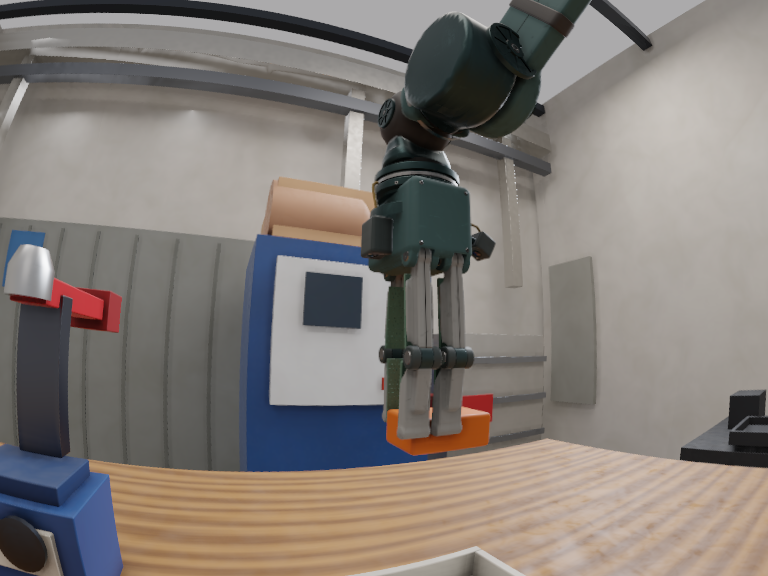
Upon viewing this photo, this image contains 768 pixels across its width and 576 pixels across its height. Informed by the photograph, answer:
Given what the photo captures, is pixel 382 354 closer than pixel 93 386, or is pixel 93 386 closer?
pixel 382 354

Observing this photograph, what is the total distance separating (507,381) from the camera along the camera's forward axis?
289.8 centimetres

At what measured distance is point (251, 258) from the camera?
1.889 meters

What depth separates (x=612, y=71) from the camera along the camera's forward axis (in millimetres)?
2966

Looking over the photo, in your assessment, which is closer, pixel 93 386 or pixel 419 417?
pixel 419 417

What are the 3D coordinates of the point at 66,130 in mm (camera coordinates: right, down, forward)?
(-2664, -1322, 2219)

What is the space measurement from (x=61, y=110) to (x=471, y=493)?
3859mm

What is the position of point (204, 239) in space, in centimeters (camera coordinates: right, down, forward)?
(-135.2, -36.5, 264.1)

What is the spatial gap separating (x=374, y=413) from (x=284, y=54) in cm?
272.9

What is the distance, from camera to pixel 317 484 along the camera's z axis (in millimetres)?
734

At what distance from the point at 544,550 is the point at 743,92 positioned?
3.445 meters

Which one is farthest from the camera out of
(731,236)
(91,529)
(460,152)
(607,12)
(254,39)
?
(460,152)

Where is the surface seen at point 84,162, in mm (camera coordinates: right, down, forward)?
(-2406, -1008, 2283)

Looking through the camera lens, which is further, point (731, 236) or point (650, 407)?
point (650, 407)

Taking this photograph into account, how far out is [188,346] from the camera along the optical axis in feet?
8.161

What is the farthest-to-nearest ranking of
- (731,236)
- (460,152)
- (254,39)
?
(460,152) → (254,39) → (731,236)

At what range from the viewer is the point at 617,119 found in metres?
2.977

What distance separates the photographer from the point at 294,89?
2.651m

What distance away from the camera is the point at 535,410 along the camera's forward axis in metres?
2.986

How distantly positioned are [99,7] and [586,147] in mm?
4928

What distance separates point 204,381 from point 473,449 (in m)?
2.070

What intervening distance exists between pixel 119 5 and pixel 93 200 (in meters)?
1.826

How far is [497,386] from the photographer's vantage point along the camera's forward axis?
9.352 ft
